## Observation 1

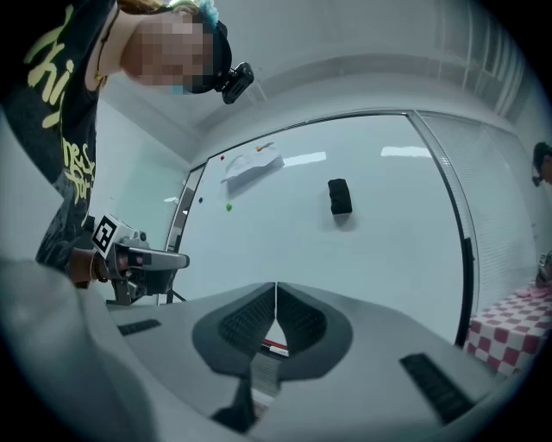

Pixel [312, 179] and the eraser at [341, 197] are 14.1 centimetres apart.
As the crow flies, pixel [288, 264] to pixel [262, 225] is 15.7 centimetres.
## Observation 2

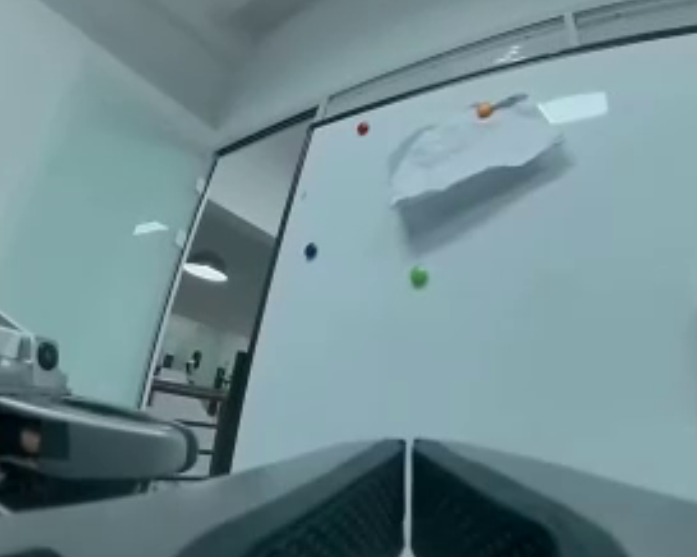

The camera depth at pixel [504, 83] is 63.8 centimetres.
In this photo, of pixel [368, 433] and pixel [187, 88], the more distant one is pixel [187, 88].
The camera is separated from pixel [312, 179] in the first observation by 43.5 centimetres.
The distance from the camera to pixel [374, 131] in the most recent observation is 78.6 centimetres.
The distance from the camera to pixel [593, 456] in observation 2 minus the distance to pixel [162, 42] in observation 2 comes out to -151.7 centimetres.
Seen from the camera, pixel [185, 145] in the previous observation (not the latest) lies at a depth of 179.1 centimetres.
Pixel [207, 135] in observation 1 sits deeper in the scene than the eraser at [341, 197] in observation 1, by 170.3 centimetres.
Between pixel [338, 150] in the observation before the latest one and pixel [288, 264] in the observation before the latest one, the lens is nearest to pixel [288, 264] in the observation before the latest one.
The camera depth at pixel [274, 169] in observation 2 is 217.5 centimetres.
